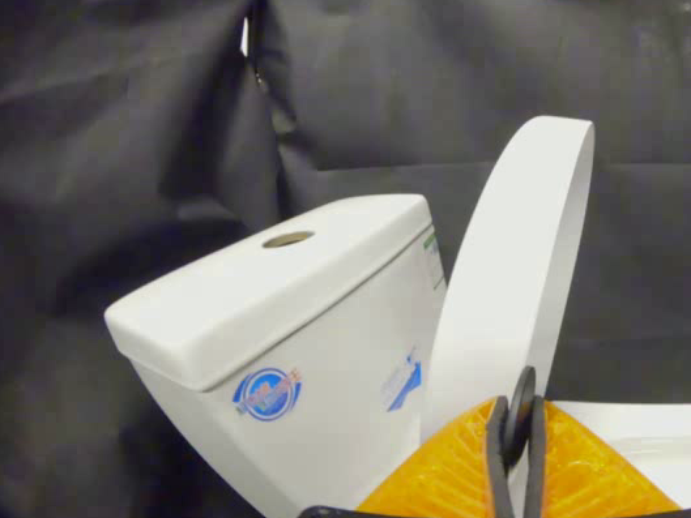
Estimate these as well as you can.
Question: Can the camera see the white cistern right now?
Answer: yep

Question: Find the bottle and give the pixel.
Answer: no bottle in view

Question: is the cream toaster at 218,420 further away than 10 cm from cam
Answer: not in frame

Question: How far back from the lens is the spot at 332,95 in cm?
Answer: 61.1

